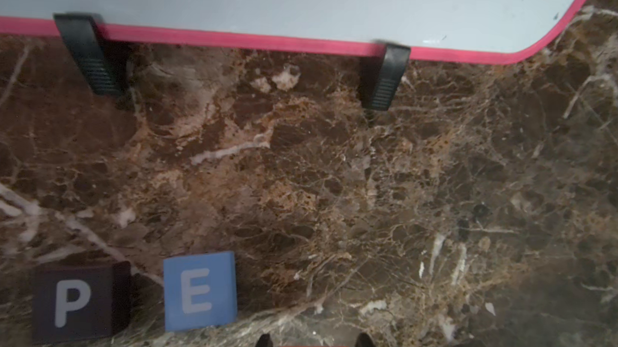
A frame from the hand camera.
need width of the blue block
No need to be exact.
3 centimeters

